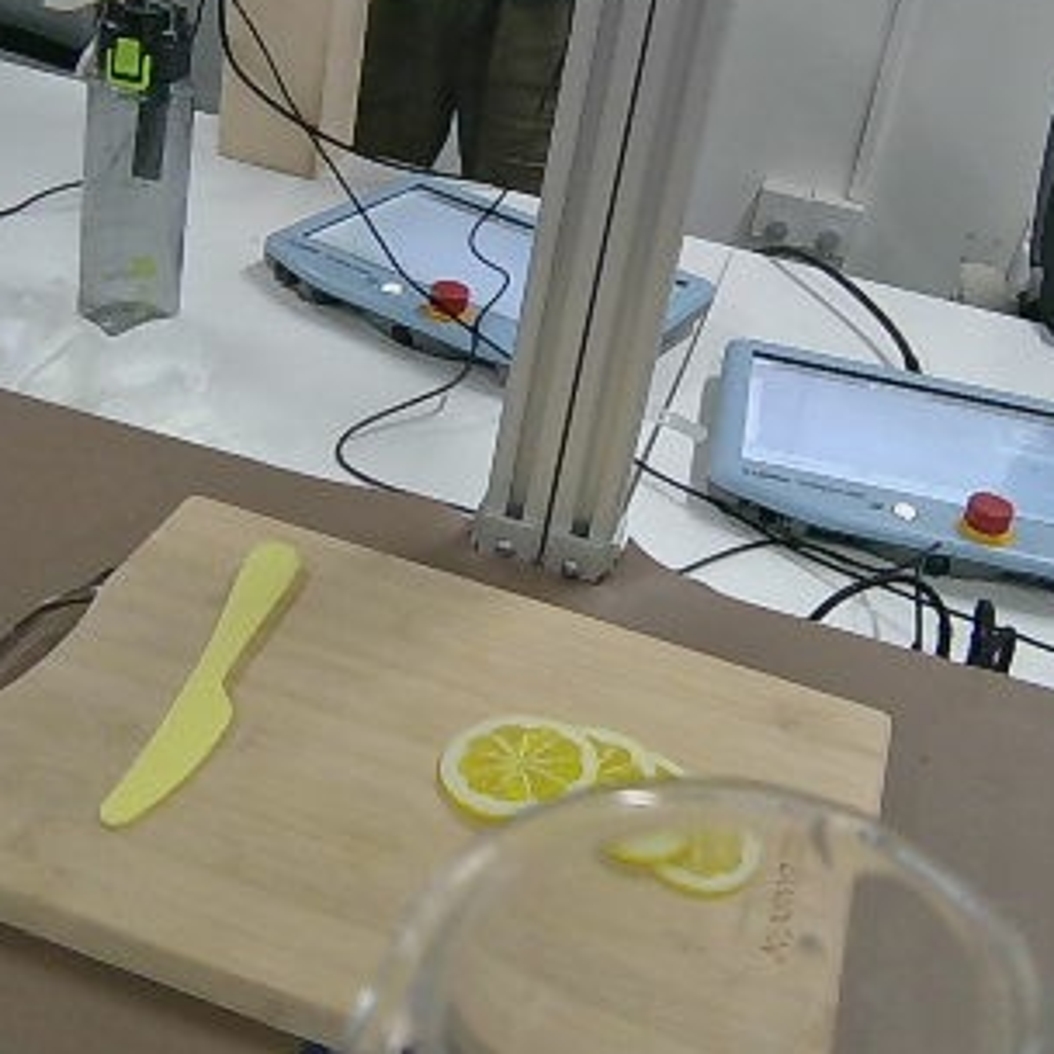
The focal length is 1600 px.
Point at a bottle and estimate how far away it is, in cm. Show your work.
Pixel: (140, 57)
Opposite edges: (85, 161), (189, 164)
Apparent span = sqrt((189 - 85)^2 + (164 - 161)^2) = 104 px
Real span ≈ 6.7 cm
Depth = focal length * real span / apparent span = 1600 * 6.7 / 104 = 103.1 cm
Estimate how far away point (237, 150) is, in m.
1.431
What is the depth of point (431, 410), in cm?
108.3
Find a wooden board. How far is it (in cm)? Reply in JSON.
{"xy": [261, 889], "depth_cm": 54.1}
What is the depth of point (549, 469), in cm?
72.8
